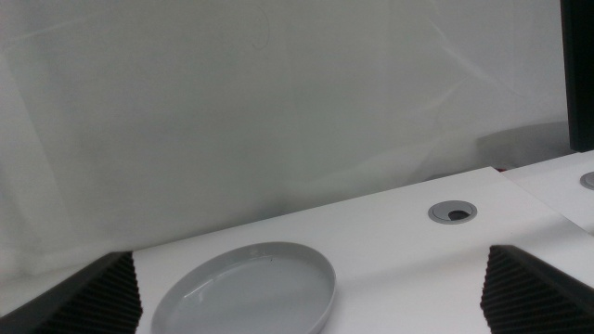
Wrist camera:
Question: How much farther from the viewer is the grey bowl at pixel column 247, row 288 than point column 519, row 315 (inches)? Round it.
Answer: 14 in

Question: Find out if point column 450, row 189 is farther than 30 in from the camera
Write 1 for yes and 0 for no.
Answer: 0

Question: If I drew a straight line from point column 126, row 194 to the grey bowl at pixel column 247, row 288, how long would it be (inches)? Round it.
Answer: 10 in

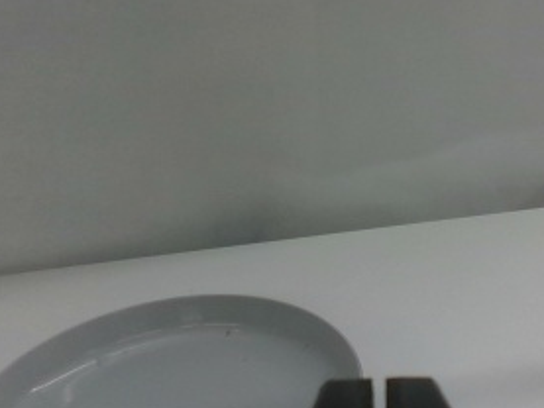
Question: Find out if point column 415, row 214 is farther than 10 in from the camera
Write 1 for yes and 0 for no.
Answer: 1

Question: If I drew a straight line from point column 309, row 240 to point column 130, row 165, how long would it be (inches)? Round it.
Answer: 5 in

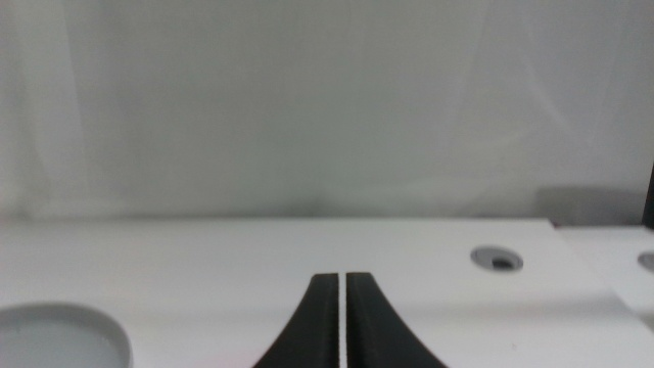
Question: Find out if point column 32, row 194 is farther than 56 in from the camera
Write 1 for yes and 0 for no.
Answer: 0

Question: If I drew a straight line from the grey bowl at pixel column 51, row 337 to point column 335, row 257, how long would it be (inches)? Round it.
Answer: 11 in

